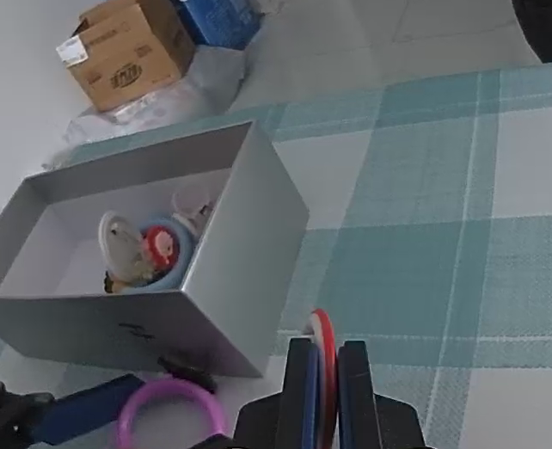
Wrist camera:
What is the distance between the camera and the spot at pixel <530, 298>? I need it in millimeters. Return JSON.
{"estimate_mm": 184}
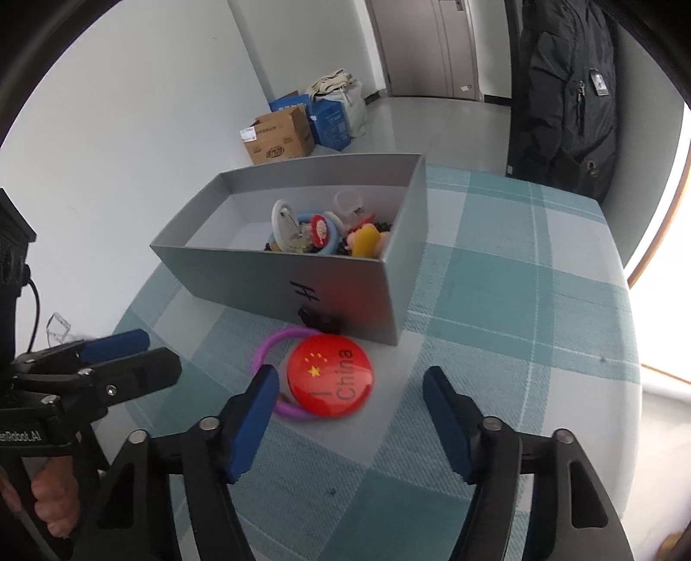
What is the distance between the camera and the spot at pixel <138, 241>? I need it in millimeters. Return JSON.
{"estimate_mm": 745}
